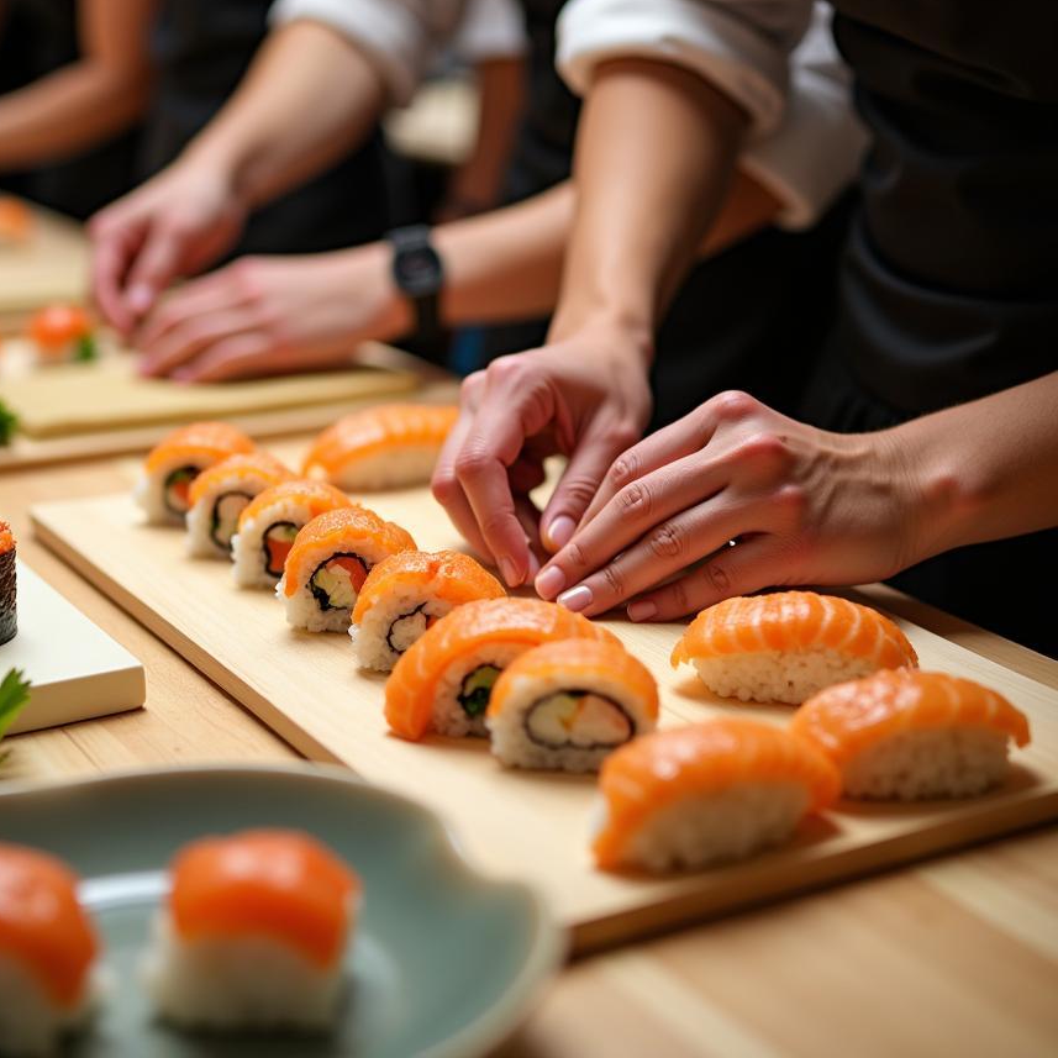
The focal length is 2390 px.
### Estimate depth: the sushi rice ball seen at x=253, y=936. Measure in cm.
Roughly 52 centimetres from the viewpoint.

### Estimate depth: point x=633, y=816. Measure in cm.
Roughly 58 centimetres from the viewpoint.

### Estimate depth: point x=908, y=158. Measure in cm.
Roughly 81 centimetres from the viewpoint.

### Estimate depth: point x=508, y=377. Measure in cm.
Roughly 76 centimetres from the viewpoint.

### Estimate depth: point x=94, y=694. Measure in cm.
Roughly 67 centimetres from the viewpoint.

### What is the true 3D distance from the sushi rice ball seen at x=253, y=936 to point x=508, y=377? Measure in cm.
They're about 28 centimetres apart.

